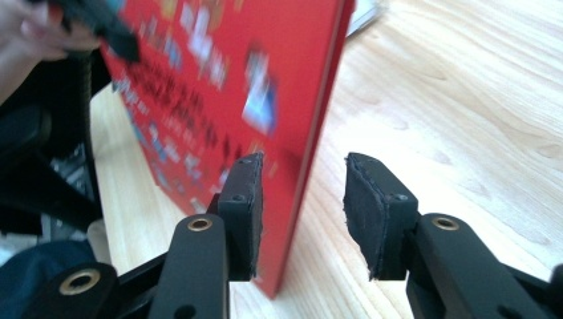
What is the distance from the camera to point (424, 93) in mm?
286

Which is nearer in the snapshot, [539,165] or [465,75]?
[539,165]

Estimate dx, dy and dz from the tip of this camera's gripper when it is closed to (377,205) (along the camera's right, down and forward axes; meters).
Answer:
(0.016, 0.005, -0.038)

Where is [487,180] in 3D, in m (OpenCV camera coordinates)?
(0.167, 0.017, 0.231)

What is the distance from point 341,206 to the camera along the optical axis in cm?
26.6

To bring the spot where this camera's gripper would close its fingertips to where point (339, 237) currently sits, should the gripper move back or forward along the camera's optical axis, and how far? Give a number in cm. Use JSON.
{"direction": "forward", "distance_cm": 14.3}

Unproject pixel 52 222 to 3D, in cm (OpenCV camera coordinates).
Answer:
(-108.9, 30.2, 136.5)

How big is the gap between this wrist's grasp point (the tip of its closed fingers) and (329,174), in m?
0.177

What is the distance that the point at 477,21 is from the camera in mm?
300

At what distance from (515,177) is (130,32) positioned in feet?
0.938

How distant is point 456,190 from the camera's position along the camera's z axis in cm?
23.6

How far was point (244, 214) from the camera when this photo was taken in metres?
0.072

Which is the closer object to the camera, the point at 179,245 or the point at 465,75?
the point at 179,245

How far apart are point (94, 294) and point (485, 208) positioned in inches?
10.19

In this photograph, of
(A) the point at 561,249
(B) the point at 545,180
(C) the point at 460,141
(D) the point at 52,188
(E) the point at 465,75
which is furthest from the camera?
(D) the point at 52,188

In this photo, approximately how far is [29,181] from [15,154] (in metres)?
0.084

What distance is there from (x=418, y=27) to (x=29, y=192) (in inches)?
23.80

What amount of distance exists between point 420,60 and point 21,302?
0.466 m

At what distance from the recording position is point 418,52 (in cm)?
31.0

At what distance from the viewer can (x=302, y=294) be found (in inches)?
9.65

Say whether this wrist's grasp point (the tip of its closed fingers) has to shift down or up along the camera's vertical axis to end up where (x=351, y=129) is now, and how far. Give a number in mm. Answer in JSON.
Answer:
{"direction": "up", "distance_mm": 37}

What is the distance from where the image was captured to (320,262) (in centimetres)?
25.1

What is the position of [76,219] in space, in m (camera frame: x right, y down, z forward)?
(-0.384, 0.114, 0.538)

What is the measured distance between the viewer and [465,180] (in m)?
0.237

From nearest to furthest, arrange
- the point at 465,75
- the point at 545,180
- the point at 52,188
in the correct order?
the point at 545,180, the point at 465,75, the point at 52,188

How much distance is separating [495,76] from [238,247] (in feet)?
0.992
